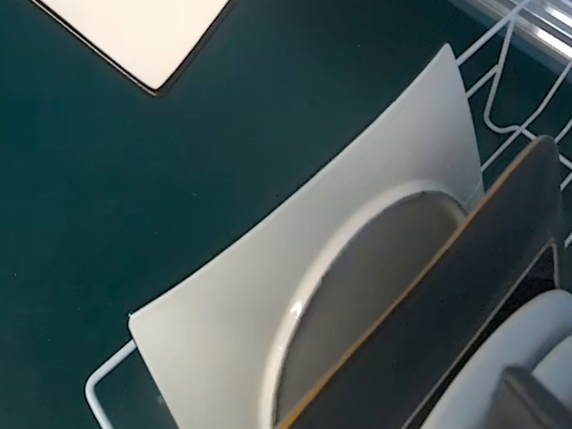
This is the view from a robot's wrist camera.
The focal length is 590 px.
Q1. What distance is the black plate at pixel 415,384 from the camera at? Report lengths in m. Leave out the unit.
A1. 0.273

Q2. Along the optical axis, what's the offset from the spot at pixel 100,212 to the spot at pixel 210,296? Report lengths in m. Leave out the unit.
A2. -0.243

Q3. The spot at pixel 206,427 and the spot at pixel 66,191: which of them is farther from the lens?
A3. spot at pixel 66,191

